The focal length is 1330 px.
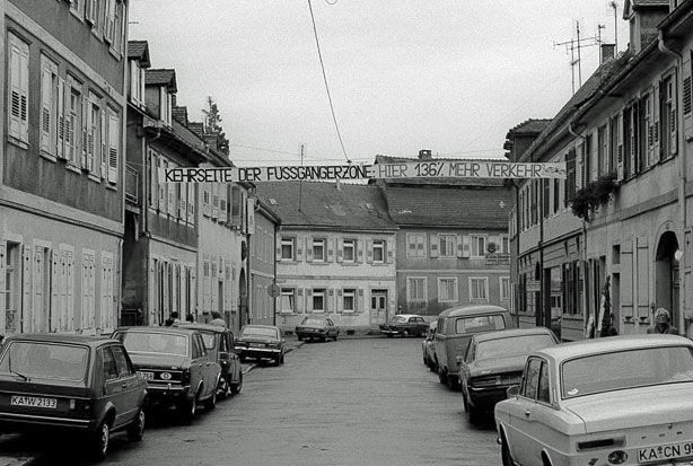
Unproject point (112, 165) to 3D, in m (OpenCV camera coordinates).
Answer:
(-6.03, -1.75, 34.38)

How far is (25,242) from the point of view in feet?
85.2

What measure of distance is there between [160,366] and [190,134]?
35.9 meters

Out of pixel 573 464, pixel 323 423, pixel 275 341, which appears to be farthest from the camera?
pixel 275 341

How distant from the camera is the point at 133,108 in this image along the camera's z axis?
40239mm

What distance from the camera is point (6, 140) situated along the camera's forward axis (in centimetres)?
2450

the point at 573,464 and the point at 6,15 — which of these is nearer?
the point at 573,464

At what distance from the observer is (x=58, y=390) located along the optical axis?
1580cm

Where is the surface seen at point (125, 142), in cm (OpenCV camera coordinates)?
(-623, -255, 3769)

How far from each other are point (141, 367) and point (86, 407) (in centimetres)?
575

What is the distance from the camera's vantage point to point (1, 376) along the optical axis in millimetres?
16028

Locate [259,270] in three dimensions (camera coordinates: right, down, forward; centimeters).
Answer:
(-520, 221, 7920)

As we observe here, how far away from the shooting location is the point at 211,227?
57.3 m

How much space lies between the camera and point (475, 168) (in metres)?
32.1

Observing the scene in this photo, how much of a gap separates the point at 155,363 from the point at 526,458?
10848 millimetres

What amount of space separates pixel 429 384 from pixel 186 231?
59.6 ft

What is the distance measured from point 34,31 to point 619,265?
16.3m

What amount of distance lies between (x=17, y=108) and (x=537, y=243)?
1173 inches

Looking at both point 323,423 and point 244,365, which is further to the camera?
point 244,365

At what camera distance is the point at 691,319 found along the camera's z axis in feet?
85.8

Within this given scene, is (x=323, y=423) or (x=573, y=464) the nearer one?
(x=573, y=464)

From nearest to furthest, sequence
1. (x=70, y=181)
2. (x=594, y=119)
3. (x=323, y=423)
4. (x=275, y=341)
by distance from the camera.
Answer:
(x=323, y=423) < (x=70, y=181) < (x=594, y=119) < (x=275, y=341)

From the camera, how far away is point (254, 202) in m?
72.8
